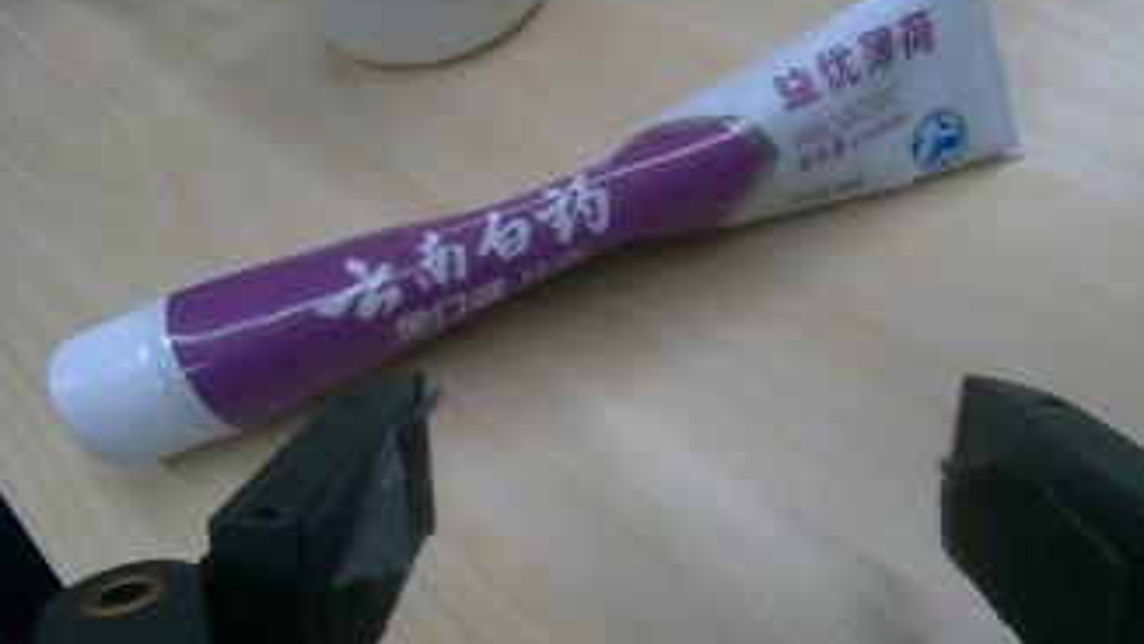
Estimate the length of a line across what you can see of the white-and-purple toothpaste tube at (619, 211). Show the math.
True span ~ 19.0 cm
Edge pixels: (88, 447), (996, 45)
Span in the image = sqrt((996 - 88)**2 + (447 - 45)**2) = 993 px
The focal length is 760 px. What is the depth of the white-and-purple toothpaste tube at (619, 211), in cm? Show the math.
Depth = focal length * true span / span in the image = 760 * 19.0 / 993 = 14.5 cm
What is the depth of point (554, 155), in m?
0.19
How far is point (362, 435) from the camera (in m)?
0.08
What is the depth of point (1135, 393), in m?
0.14
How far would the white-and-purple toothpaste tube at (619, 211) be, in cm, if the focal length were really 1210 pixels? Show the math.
Depth = focal length * true span / span in the image = 1210 * 19.0 / 993 = 23.2 cm
